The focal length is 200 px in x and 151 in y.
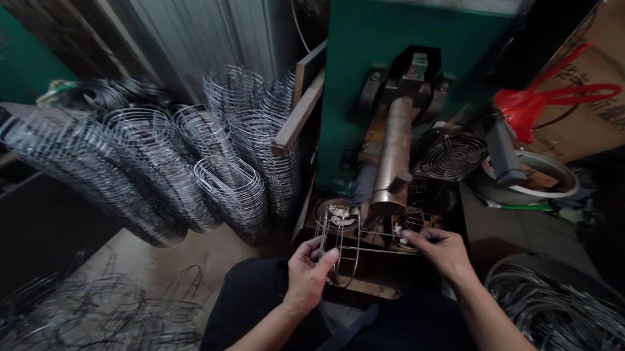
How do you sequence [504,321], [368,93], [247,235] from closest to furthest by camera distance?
1. [504,321]
2. [368,93]
3. [247,235]

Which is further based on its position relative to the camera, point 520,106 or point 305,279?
point 520,106

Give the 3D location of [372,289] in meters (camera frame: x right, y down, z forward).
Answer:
(0.234, 0.592, 0.714)

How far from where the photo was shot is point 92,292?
81.9 centimetres

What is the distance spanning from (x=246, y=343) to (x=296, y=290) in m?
0.11

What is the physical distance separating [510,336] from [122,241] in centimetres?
137.9

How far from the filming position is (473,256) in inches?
23.87

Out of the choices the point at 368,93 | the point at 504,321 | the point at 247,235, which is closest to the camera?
the point at 504,321

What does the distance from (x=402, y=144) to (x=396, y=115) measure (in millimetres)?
98

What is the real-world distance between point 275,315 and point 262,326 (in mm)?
24

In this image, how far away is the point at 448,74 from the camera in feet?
1.34

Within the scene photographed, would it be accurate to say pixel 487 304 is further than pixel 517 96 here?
No

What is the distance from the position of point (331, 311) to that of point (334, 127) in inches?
35.71

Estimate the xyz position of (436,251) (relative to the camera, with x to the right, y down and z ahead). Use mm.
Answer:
(194, 156, 292)

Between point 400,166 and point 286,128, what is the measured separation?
23.1cm

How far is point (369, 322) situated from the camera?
0.54 meters

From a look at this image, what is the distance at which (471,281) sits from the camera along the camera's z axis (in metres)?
0.26

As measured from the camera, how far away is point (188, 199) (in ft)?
2.56

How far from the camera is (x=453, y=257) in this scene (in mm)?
279

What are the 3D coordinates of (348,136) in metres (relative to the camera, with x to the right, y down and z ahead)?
(0.104, -0.142, 0.608)

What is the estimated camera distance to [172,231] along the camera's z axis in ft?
3.11

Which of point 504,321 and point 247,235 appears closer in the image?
point 504,321

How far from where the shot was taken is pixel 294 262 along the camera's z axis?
0.976 ft
